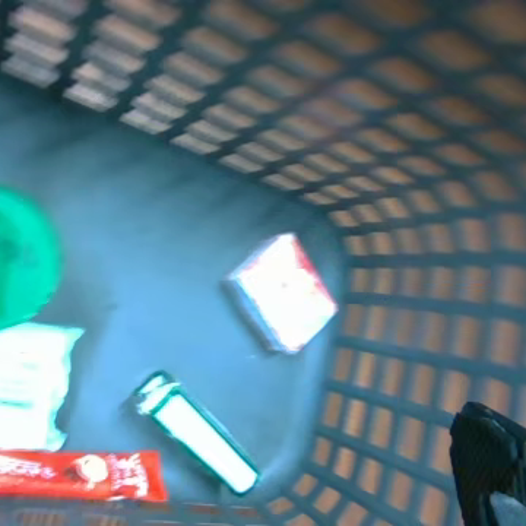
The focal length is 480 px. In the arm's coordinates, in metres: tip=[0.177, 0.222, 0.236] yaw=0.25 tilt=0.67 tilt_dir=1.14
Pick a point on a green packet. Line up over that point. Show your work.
Green packet: at (167, 403)
Where the gripper would land: (58, 334)
Gap right in the picture ≈ 0.065 m
Gap up in the picture ≈ -0.044 m
Picture right, in the arm's axes = (cos(yaw), sin(yaw)) = (cos(0.25), sin(0.25)) = (0.969, 0.247)
Picture up, in the arm's axes = (-sin(yaw), cos(yaw)) = (-0.247, 0.969)
Move = gap right * picture right + gap up * picture up = 0.065 * (0.969, 0.247) + (-0.044) * (-0.247, 0.969) = (0.074, -0.027) m
New position = tip + move = (0.177, 0.222) + (0.074, -0.027) = (0.251, 0.195) m
Distance to move = sqrt(0.074^2 + (-0.027)^2) = 0.079 m
Lined up already (within 0.02 m)? 0.079 >= 0.02, so no
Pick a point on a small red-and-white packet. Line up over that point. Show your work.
Small red-and-white packet: at (8, 474)
Where the gripper would land: (58, 334)
Gap right in the picture ≈ -0.025 m
Gap up in the picture ≈ -0.071 m
Picture right, in the arm's axes = (cos(yaw), sin(yaw)) = (cos(0.25), sin(0.25)) = (0.969, 0.247)
Picture up, in the arm's axes = (-sin(yaw), cos(yaw)) = (-0.247, 0.969)
Move = gap right * picture right + gap up * picture up = -0.025 * (0.969, 0.247) + (-0.071) * (-0.247, 0.969) = (-0.007, -0.075) m
New position = tip + move = (0.177, 0.222) + (-0.007, -0.075) = (0.170, 0.147) m
Distance to move = sqrt((-0.007)^2 + (-0.075)^2) = 0.075 m
Lined up already (within 0.02 m)? 0.075 >= 0.02, so no
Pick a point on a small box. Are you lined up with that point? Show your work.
Small box: at (287, 304)
Where the gripper would land: (58, 334)
Gap right in the picture ≈ 0.160 m
Gap up in the picture ≈ 0.016 m
Picture right, in the arm's axes = (cos(yaw), sin(yaw)) = (cos(0.25), sin(0.25)) = (0.969, 0.247)
Picture up, in the arm's axes = (-sin(yaw), cos(yaw)) = (-0.247, 0.969)
Move = gap right * picture right + gap up * picture up = 0.160 * (0.969, 0.247) + 0.016 * (-0.247, 0.969) = (0.151, 0.055) m
New position = tip + move = (0.177, 0.222) + (0.151, 0.055) = (0.328, 0.277) m
Distance to move = sqrt(0.151^2 + 0.055^2) = 0.161 m
Lined up (within 0.02 m)? 0.161 >= 0.02, so no
